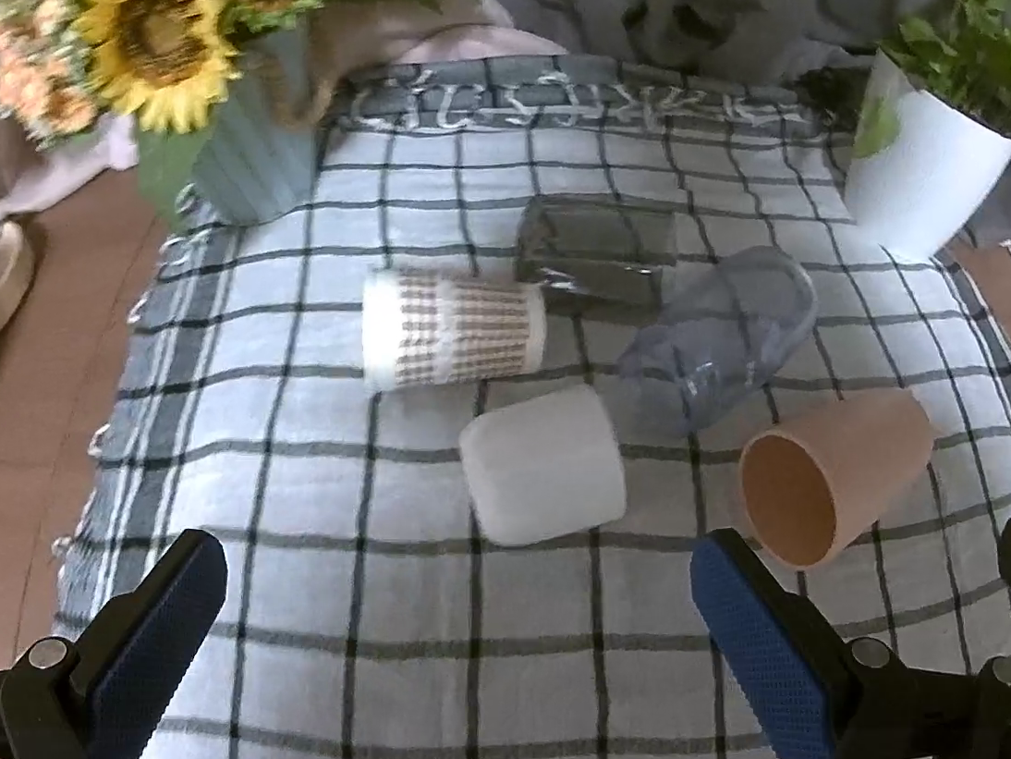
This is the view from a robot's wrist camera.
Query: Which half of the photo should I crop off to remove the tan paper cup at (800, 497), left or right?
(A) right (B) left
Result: A
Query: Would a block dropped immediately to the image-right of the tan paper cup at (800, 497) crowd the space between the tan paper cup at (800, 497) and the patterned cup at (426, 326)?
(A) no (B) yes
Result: A
